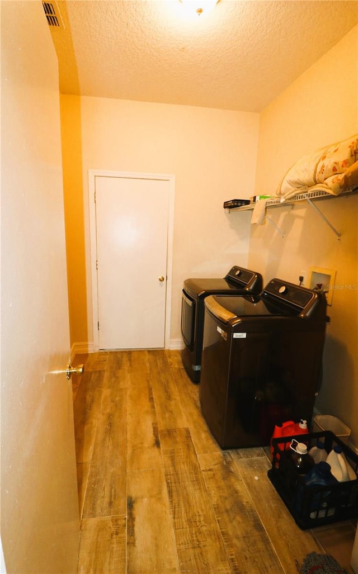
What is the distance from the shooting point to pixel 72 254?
113 inches

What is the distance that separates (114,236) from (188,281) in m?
0.97

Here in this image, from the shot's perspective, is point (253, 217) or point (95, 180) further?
point (95, 180)

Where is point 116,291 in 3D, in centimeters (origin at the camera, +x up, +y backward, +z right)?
(-5, -301, -72)

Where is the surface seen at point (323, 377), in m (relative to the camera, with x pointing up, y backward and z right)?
(-0.67, -1.94, 1.07)

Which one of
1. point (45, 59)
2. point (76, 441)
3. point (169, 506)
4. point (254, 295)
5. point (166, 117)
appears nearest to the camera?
point (45, 59)

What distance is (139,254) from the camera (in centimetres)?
296

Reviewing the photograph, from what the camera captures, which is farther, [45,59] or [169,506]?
[169,506]

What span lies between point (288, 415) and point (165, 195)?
2359 millimetres

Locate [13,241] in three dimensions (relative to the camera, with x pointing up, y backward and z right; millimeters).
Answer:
(84, -487, -309)

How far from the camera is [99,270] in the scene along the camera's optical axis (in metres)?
2.94

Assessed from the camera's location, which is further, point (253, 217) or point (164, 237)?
point (164, 237)

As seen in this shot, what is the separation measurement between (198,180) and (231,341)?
205 cm

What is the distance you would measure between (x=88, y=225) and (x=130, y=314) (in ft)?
3.60

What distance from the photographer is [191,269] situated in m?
3.08

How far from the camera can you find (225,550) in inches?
47.1

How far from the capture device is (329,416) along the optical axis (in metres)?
1.77

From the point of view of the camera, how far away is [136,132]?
273cm

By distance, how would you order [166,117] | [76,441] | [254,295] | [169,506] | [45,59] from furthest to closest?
[166,117]
[254,295]
[76,441]
[169,506]
[45,59]

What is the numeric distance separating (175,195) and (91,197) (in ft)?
2.97

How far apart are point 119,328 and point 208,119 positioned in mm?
2523

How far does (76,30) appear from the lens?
174 cm

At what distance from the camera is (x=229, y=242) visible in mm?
3092
